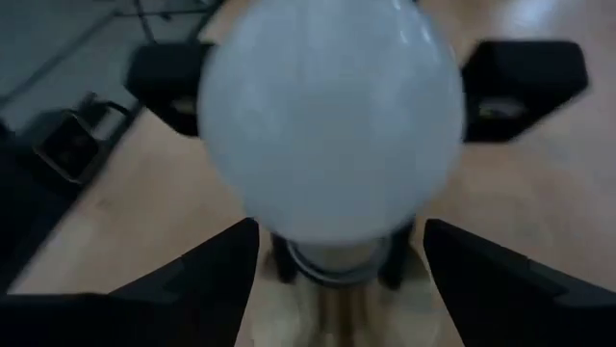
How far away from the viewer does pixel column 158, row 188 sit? 24.5 centimetres
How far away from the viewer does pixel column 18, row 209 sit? 23.7 centimetres
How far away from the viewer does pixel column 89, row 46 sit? 227.3 centimetres
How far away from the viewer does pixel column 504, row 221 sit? 19.6 centimetres
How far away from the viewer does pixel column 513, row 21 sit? 36.1 centimetres
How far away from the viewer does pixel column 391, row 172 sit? 6.7 centimetres
